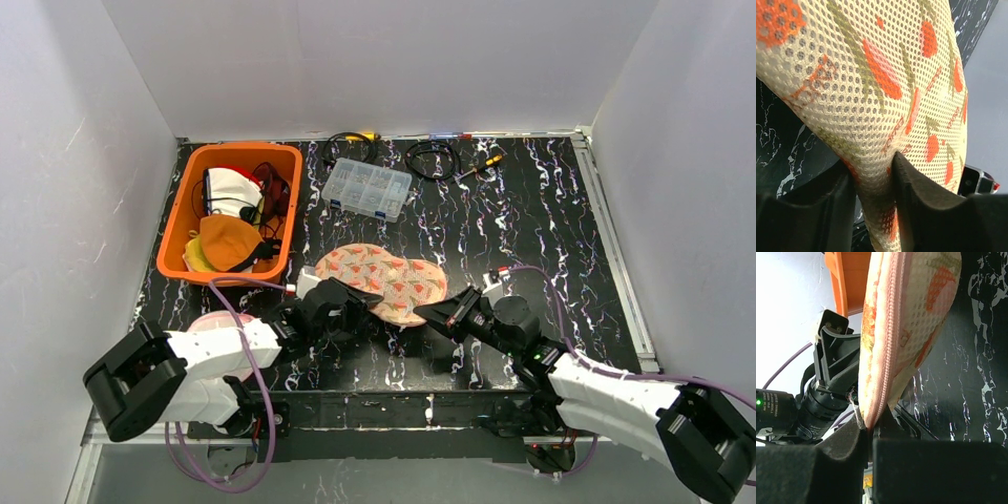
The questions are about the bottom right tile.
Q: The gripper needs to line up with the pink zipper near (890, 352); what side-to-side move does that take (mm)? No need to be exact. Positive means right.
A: 9
